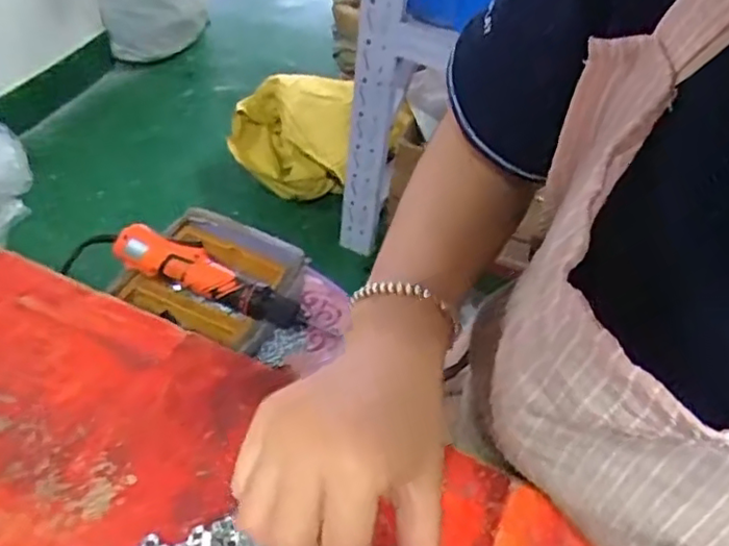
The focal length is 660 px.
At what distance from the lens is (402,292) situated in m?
0.329

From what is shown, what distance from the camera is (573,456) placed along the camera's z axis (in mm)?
256

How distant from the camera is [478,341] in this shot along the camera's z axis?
0.382m

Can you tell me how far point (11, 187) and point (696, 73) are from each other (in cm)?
169.3

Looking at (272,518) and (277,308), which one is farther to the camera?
(277,308)

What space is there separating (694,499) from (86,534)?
260 millimetres

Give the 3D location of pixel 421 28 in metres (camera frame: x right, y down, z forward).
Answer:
(0.102, -0.440, 1.195)

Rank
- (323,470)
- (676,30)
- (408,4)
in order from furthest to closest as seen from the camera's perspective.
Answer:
(408,4) → (323,470) → (676,30)

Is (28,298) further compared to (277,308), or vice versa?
(277,308)

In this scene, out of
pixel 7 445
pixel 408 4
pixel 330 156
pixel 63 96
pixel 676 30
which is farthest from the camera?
pixel 63 96

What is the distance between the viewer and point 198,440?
349 millimetres

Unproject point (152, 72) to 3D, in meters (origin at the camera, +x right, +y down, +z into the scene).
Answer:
(-0.689, -0.652, 2.159)

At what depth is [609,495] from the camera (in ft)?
0.813

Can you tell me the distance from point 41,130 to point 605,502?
1.845m

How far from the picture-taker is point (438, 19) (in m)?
1.224

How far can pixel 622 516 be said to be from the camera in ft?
0.805

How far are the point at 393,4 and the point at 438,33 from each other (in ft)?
0.431

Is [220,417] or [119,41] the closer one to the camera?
[220,417]

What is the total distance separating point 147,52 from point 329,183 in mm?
904

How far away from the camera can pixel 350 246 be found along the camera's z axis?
161.6 centimetres

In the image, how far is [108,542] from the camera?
1.009 ft

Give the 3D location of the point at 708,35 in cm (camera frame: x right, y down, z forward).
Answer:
(10.7, -7.4, 20.7)

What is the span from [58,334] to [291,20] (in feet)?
7.949
